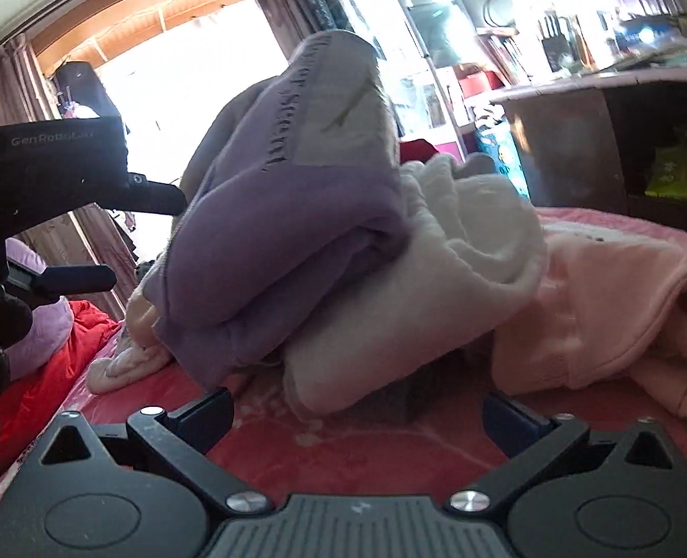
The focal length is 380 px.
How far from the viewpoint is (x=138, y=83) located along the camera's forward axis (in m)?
2.759

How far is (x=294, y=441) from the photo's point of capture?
0.842 ft

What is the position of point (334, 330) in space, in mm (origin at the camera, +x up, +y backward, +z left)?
(-27, -202, 5)

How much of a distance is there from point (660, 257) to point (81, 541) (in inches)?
9.46

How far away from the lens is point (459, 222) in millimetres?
213

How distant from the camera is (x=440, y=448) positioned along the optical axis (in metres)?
0.200

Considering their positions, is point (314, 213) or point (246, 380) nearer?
point (314, 213)

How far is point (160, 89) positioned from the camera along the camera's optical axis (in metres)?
2.838

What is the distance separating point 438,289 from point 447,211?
7.2cm

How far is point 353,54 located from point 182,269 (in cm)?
18.4

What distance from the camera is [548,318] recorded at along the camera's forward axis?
0.191 metres

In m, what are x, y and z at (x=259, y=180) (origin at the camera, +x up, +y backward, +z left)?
(0.052, -0.193, 0.044)

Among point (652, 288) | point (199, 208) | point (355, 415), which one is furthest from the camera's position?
point (355, 415)

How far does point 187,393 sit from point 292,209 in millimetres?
293

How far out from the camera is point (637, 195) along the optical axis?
66.2cm

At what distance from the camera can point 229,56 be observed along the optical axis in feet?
9.503

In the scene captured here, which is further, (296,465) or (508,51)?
(508,51)

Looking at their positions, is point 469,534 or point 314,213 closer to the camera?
point 469,534

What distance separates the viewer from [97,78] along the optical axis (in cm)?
220.6

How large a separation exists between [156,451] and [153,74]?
370.7 cm

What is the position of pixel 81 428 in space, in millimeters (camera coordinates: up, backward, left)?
(-34, -69, 62)

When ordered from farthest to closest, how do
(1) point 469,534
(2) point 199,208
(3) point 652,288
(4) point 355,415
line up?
1. (4) point 355,415
2. (2) point 199,208
3. (3) point 652,288
4. (1) point 469,534

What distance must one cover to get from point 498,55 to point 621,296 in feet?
4.782
